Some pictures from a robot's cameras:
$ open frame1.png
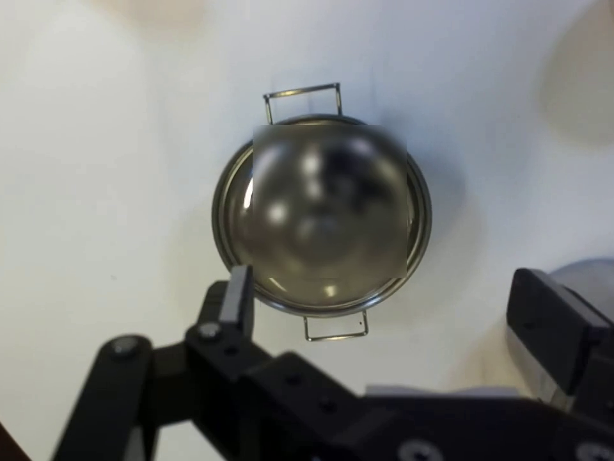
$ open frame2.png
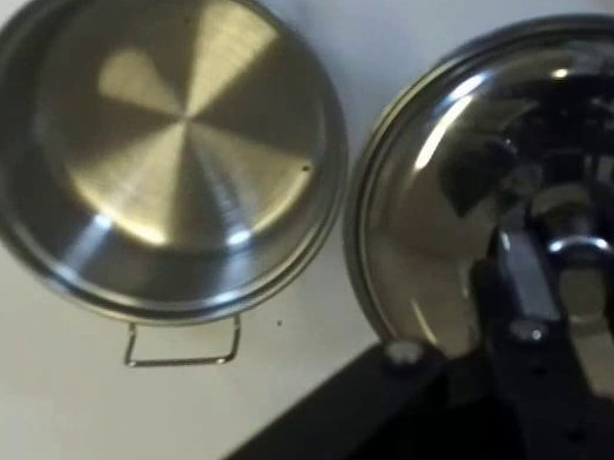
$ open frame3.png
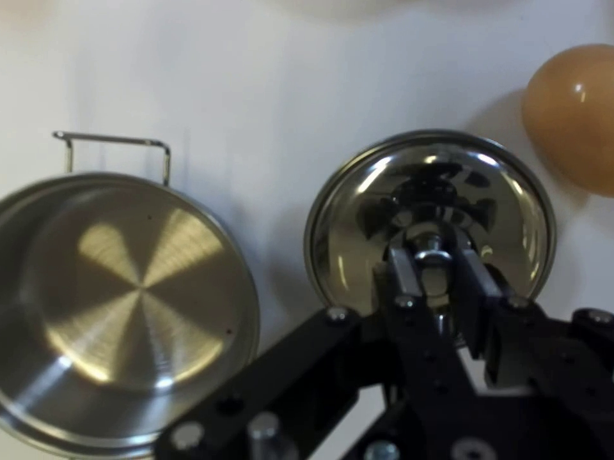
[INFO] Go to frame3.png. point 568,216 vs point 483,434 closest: point 483,434
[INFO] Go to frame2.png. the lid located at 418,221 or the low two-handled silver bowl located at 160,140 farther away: the low two-handled silver bowl
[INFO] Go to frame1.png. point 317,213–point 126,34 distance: 125 mm
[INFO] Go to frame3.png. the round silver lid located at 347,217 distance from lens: 173 mm
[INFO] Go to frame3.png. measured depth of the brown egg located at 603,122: 149 mm
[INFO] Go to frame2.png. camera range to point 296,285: 283 mm
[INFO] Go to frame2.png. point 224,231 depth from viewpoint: 265 mm
